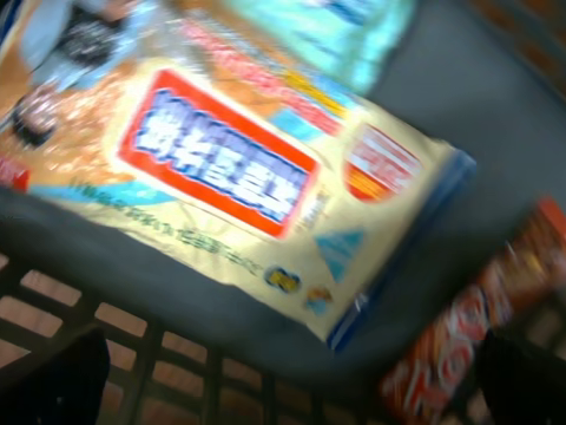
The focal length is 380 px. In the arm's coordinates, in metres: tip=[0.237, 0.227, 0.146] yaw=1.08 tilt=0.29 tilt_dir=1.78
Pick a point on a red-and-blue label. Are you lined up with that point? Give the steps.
Red-and-blue label: pixel (216, 188)
Where the gripper would land: (246, 230)
Gap right in the picture ≈ -0.014 m
Gap up in the picture ≈ 0.022 m
Picture right, in the arm's axes = (cos(yaw), sin(yaw)) = (cos(1.08), sin(1.08)) = (0.471, 0.882)
Picture up, in the arm's axes = (-sin(yaw), cos(yaw)) = (-0.882, 0.471)
Move = gap right · picture right + gap up · picture up = -0.014 · (0.471, 0.882) + 0.022 · (-0.882, 0.471) = (-0.026, -0.002) m
Goal = tip + move = (0.237, 0.227) + (-0.026, -0.002) = (0.211, 0.225) m
Length of the move = √((-0.026)² + (-0.002)²) = 0.026 m
Lined up (within 0.02 m)? 0.026 ≥ 0.02, so no
